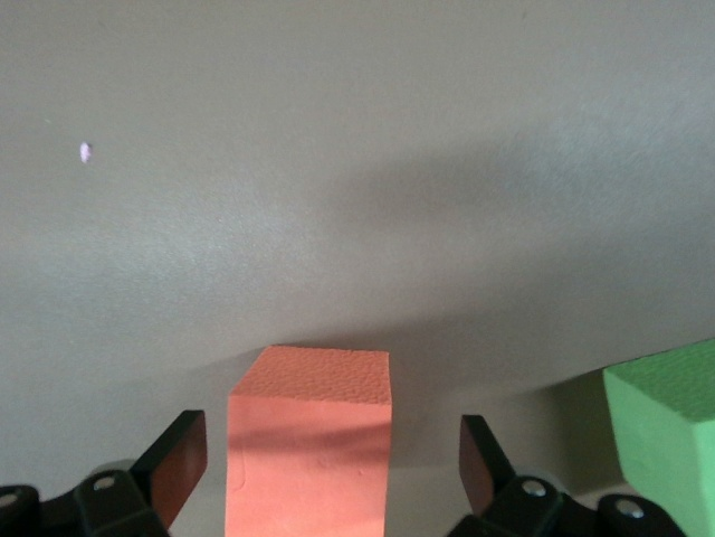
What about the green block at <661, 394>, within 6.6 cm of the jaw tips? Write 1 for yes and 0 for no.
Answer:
0
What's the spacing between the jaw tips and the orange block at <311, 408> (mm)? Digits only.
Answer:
19
